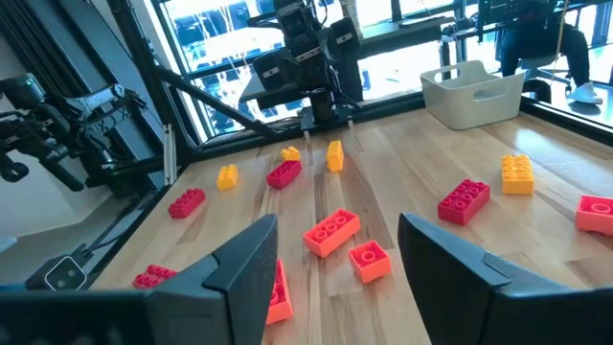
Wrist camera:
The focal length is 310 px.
Q: Pixel [242, 198] and pixel [443, 320]: which is further from the camera?
A: Pixel [242, 198]
Q: Compute the depth of pixel [232, 86] in camera coordinates. I need it in inches. A rough figure will do.
A: About 143 in
Q: Pixel [202, 20] is how far from pixel [282, 137]? I need it in inches. A rough figure will do.
A: About 127 in
Q: Distance, pixel [533, 239] to pixel [232, 86]? I need it in inches. A rough figure will do.
A: About 145 in
